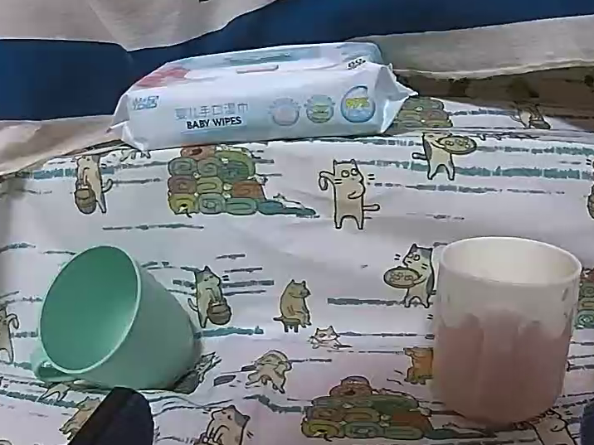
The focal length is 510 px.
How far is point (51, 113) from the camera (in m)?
0.343
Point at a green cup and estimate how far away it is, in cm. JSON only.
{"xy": [86, 326], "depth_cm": 32.0}
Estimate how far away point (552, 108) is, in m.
0.454
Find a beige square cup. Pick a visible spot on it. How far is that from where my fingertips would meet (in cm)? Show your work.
Where the fingertips would meet: at (362, 378), depth ≈ 13.1 cm
Beige square cup: at (506, 295), depth ≈ 24.7 cm
Ahead = object depth - fingertip depth = 24.7 - 13.1 = 11.6 cm
Right of the fingertips ≈ 7.2 cm
Down from the fingertips ≈ -1.0 cm
Distance = √(ahead² + right² + down²) = √(11.6² + 7.2² + (-1.0)²) = 13.7 cm
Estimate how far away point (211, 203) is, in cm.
35.7
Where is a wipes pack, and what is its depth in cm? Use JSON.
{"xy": [304, 89], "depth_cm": 33.5}
